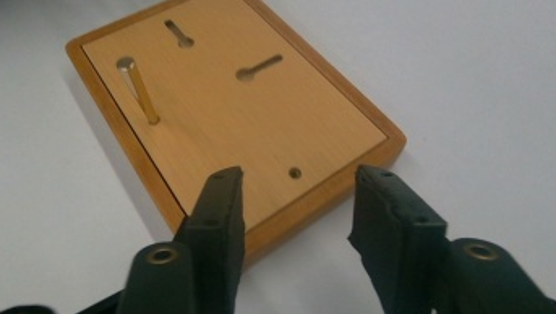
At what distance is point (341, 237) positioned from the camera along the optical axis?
0.570 feet

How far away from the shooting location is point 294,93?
191 mm

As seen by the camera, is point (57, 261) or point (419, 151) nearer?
point (57, 261)

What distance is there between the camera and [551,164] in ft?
0.65

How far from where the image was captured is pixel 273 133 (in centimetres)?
17.8

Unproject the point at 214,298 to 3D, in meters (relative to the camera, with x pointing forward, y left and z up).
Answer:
(0.070, 0.013, -0.029)

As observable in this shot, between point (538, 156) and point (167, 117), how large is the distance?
8.11 inches

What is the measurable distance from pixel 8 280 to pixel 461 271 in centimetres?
18.8

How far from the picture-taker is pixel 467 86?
0.739ft

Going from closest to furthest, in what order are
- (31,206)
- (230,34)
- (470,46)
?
(31,206) < (230,34) < (470,46)

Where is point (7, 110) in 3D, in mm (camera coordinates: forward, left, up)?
(205, 161, 27)

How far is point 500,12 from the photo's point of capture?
0.26m

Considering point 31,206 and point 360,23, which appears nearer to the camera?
point 31,206

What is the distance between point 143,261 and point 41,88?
0.666 ft

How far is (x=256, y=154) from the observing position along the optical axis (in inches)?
6.75

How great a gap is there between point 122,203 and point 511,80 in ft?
0.81

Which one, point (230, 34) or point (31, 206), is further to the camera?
point (230, 34)

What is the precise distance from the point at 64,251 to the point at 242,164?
0.10 m

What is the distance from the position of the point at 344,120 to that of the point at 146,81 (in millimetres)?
109

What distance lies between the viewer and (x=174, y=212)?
15.8 centimetres

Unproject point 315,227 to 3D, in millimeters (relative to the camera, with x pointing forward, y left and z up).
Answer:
(176, -18, -35)

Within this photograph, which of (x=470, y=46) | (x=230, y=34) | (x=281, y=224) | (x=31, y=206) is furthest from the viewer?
(x=470, y=46)

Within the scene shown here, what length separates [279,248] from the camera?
0.557 ft
